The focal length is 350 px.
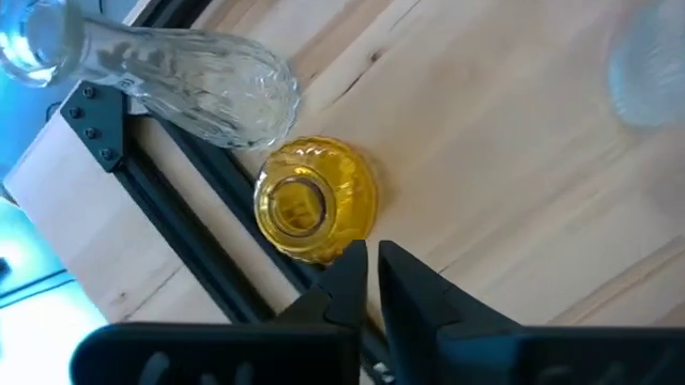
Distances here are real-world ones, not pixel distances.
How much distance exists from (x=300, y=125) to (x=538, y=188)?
0.156 m

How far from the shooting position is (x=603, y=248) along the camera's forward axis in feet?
0.659

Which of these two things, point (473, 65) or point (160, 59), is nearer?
point (160, 59)

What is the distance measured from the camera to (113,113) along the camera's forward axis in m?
0.246

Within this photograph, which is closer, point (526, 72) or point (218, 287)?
point (526, 72)

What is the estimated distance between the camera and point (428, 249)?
8.84 inches

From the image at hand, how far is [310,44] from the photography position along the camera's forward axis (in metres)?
0.229

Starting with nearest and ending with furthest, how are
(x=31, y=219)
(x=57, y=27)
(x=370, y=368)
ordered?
(x=57, y=27), (x=370, y=368), (x=31, y=219)

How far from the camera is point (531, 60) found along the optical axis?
20.0 centimetres

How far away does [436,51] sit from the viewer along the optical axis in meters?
0.212

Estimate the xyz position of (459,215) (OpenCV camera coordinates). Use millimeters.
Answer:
(72, 13, 218)

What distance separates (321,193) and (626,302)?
190 millimetres

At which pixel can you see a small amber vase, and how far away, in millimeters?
(313, 204), 170 millimeters

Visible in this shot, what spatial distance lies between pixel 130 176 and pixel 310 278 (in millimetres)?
154

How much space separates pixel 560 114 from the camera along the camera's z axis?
0.199 metres

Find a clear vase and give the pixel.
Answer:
(187, 80)

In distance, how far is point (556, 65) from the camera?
19.7 centimetres

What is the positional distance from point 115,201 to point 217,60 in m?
0.179

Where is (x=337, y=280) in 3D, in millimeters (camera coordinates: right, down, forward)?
(-2, 19, 76)
